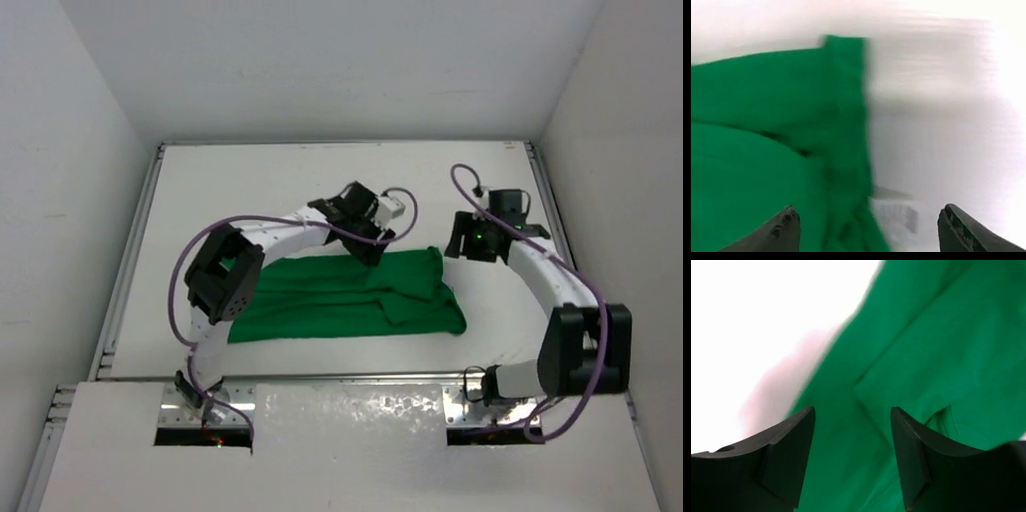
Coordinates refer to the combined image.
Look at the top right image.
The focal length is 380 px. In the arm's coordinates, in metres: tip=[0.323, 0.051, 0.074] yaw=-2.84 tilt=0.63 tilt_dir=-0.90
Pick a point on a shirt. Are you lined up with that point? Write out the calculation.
Shirt: pixel (724, 152)
Spot straight below the gripper: (906, 154)
Error right in the picture ≈ -0.123 m
Error up in the picture ≈ -0.002 m
Picture right, in the arm's axes = (cos(yaw), sin(yaw)) = (cos(-2.84), sin(-2.84)) = (-0.955, -0.297)
Picture up, in the arm's axes = (-sin(yaw), cos(yaw)) = (0.297, -0.955)
Move = error right × picture right + error up × picture up = -0.123 × (-0.955, -0.297) + (-0.002) × (0.297, -0.955) = (0.117, 0.038) m
Target = tip + move = (0.323, 0.051) + (0.117, 0.038) = (0.440, 0.089) m
Length of the move = √(0.117² + 0.038²) = 0.123 m
Lined up (within 0.02 m)? 0.123 ≥ 0.02, so no
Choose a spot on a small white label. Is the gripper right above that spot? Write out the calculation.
Small white label: pixel (896, 214)
Spot straight below the gripper: (906, 154)
Error right in the picture ≈ -0.005 m
Error up in the picture ≈ -0.041 m
Picture right, in the arm's axes = (cos(yaw), sin(yaw)) = (cos(-2.84), sin(-2.84)) = (-0.955, -0.297)
Picture up, in the arm's axes = (-sin(yaw), cos(yaw)) = (0.297, -0.955)
Move = error right × picture right + error up × picture up = -0.005 × (-0.955, -0.297) + (-0.041) × (0.297, -0.955) = (-0.007, 0.041) m
Target = tip + move = (0.323, 0.051) + (-0.007, 0.041) = (0.316, 0.092) m
Length of the move = √((-0.007)² + 0.041²) = 0.042 m
Lined up (within 0.02 m)? 0.042 ≥ 0.02, so no
